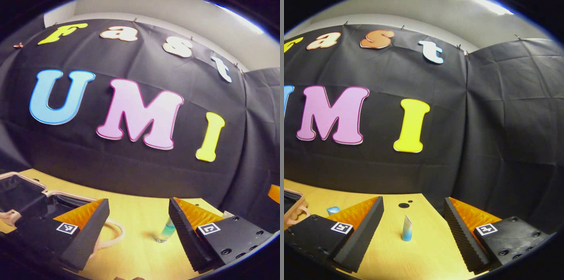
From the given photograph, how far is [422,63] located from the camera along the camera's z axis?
0.673 metres

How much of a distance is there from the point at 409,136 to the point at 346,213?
570 mm

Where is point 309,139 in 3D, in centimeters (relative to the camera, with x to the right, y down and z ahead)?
(-55.1, -1.1, 41.9)

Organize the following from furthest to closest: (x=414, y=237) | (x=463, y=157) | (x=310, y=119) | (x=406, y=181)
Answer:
1. (x=463, y=157)
2. (x=406, y=181)
3. (x=310, y=119)
4. (x=414, y=237)

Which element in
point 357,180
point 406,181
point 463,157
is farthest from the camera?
point 463,157

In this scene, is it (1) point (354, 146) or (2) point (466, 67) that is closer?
(1) point (354, 146)

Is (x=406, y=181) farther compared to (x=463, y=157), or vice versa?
(x=463, y=157)

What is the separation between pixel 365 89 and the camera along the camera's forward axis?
0.525 meters

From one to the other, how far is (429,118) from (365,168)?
0.465 metres

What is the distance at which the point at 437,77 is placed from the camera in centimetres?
72.7

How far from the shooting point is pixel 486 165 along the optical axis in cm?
67.1

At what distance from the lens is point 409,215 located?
0.454m

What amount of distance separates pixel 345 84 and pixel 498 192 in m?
1.054

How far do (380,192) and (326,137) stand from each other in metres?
0.451

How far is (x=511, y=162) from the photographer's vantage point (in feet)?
1.870

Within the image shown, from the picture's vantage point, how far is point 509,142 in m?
0.595

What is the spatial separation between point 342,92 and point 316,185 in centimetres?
60.7

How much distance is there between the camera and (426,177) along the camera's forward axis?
722 mm

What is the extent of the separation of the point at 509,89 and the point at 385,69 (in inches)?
30.22

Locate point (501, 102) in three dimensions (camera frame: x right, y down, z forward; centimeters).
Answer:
(49.4, -26.6, 65.2)

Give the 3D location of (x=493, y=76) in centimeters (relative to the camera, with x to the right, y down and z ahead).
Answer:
(51.6, -52.3, 70.3)

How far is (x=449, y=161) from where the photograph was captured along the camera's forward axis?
2.538 ft

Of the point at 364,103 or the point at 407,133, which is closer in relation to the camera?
the point at 364,103
